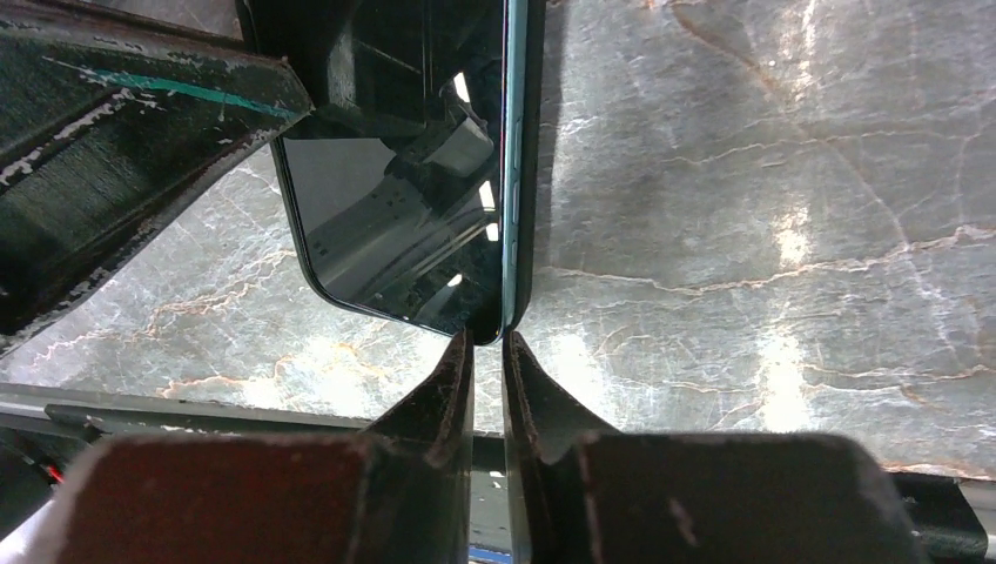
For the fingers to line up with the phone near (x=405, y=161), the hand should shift 0.9 in to the left.
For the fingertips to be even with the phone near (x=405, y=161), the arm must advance 1.3 in.
